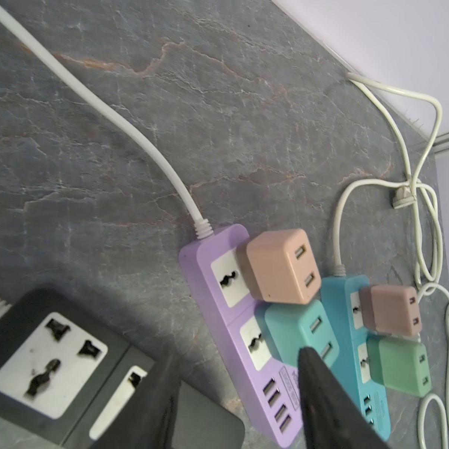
Query: Would moving the purple power strip @ 268,390 a bit to the right, as the camera sees it, bring it sideways closer to the black power strip @ 51,371?
1. yes 2. no
Result: 2
Query: Which fits the blank to make this false, closer to or farther from: 'the purple power strip @ 268,390 is ___ the camera than the black power strip @ 51,371'?
1. closer to 2. farther from
Result: 1
Query: A vertical line sweeps across the photo from right to left. Which does it reach last, the purple power strip @ 268,390 or the black power strip @ 51,371?
1. the black power strip 2. the purple power strip
Result: 1
Query: If a point cloud filter discards everything nearer than a cutoff distance, which of the black power strip @ 51,371 or the purple power strip @ 268,390 could survive while the other is cut?
1. the purple power strip 2. the black power strip
Result: 1
